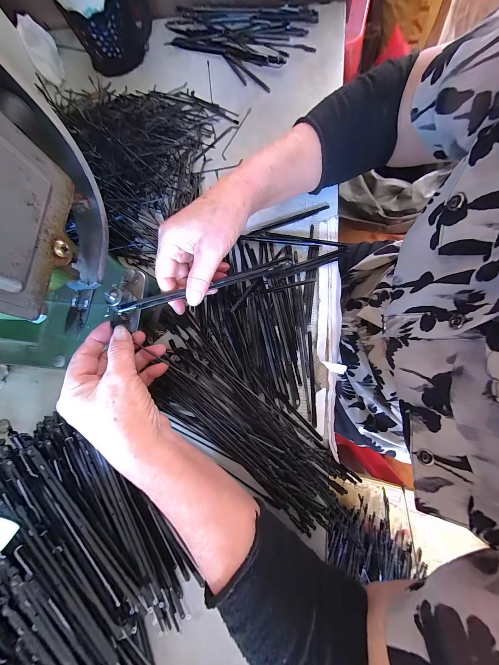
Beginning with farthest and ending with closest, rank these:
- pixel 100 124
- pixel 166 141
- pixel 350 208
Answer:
pixel 350 208 > pixel 166 141 > pixel 100 124

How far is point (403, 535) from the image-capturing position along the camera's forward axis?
1.284 ft

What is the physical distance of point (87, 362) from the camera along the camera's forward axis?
19.8 centimetres

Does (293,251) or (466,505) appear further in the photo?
(293,251)

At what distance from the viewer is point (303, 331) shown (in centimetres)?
25.6

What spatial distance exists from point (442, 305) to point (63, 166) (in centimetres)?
31.0

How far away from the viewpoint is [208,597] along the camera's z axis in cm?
15.4

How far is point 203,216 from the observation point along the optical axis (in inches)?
7.71

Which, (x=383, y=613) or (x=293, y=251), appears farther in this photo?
(x=293, y=251)

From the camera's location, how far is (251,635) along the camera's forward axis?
0.140m

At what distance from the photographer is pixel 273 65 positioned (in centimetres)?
32.1

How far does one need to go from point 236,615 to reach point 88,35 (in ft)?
2.098

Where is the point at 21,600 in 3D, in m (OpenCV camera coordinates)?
(-0.192, 0.226, 0.194)

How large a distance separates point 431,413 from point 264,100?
16.99 inches

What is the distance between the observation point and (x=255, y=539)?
0.162 metres

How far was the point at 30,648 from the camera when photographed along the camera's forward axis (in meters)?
0.192

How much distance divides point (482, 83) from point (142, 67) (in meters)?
0.445

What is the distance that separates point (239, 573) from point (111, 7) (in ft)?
2.006

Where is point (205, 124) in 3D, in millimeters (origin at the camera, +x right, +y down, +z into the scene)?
(-61, -290, 322)

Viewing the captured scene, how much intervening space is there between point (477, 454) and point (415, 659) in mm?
120

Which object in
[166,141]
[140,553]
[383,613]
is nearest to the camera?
[383,613]

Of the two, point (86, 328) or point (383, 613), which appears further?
point (86, 328)

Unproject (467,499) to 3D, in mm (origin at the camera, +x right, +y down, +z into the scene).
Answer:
(149, 114, 158)
